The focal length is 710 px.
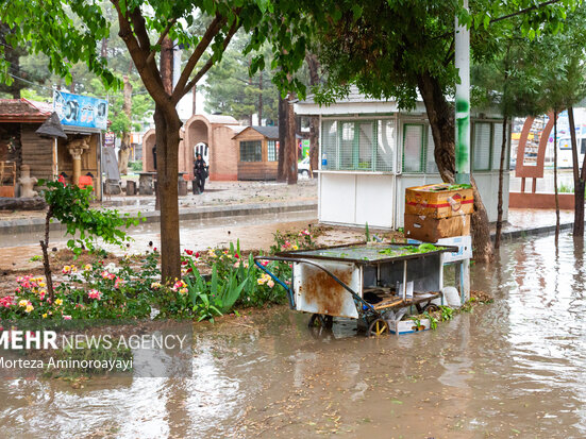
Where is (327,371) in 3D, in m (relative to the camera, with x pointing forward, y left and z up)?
(6.38, -0.31, -1.37)

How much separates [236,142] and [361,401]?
40.6 meters

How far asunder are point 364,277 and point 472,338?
137 centimetres

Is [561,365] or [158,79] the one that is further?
[158,79]

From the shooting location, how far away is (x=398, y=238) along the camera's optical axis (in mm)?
15171

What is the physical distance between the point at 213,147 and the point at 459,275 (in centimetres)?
3721

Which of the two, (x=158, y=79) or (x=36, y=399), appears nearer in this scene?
(x=36, y=399)

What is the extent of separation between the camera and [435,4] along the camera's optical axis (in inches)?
381

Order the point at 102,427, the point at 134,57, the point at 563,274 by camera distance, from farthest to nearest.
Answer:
1. the point at 563,274
2. the point at 134,57
3. the point at 102,427

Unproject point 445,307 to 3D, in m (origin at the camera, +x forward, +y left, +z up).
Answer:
(8.52, -1.82, -1.06)

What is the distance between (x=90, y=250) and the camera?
25.9 ft

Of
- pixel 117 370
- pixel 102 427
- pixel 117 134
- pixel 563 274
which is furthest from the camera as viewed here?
pixel 117 134

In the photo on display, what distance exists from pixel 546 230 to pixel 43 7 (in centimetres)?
1371

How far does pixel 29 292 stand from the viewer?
7.49m

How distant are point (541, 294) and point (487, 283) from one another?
1.06 meters

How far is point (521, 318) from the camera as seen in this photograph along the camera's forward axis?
28.1ft

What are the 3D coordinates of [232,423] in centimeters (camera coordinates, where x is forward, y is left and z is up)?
(512, 44, -148)

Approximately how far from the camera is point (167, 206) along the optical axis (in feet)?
27.9

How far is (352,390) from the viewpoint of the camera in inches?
230

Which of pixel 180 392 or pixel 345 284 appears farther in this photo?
pixel 345 284

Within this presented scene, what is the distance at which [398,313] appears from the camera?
798 cm

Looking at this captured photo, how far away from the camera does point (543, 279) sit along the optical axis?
11297 mm

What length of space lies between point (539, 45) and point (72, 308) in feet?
29.9
